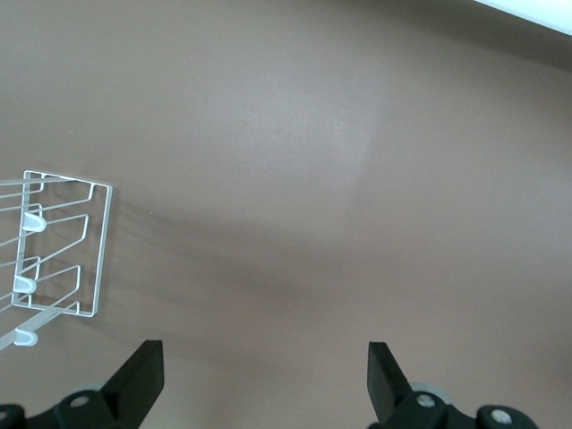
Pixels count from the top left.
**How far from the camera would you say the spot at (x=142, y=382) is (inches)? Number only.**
5.1

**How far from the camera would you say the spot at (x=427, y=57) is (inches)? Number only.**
21.8

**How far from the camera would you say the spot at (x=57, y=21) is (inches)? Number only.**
20.7

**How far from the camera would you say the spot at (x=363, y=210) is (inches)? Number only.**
23.1

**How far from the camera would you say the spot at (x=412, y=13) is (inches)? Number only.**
21.3

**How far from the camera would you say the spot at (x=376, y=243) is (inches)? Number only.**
23.5

